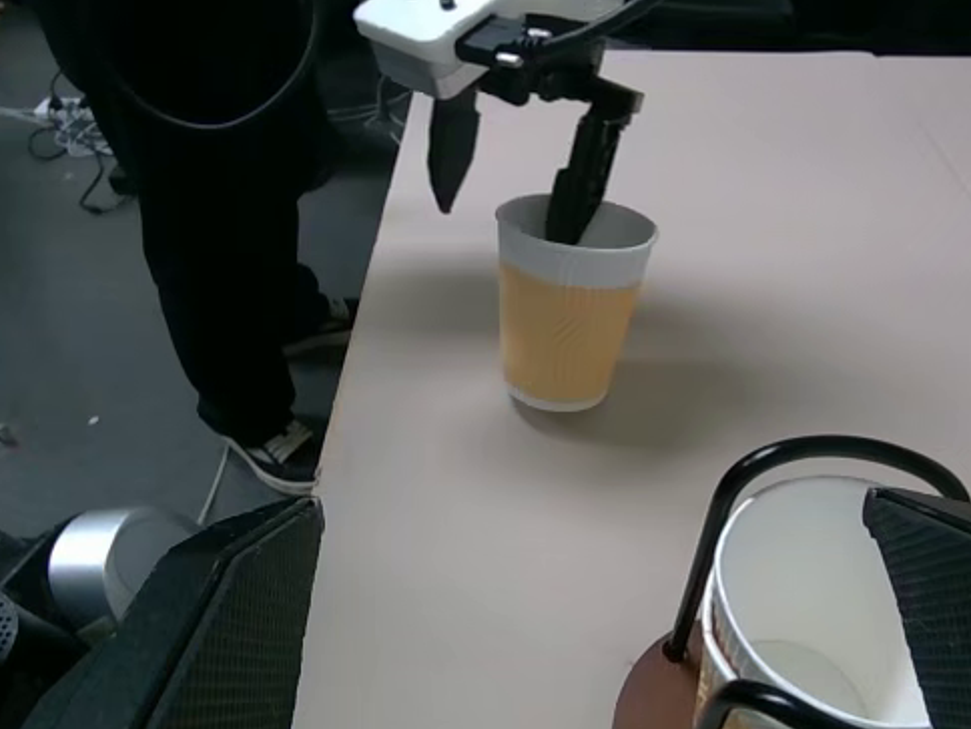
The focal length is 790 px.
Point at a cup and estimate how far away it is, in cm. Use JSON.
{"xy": [566, 294], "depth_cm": 33.9}
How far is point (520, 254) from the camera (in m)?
0.339
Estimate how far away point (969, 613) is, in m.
0.081
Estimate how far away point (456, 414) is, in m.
0.401
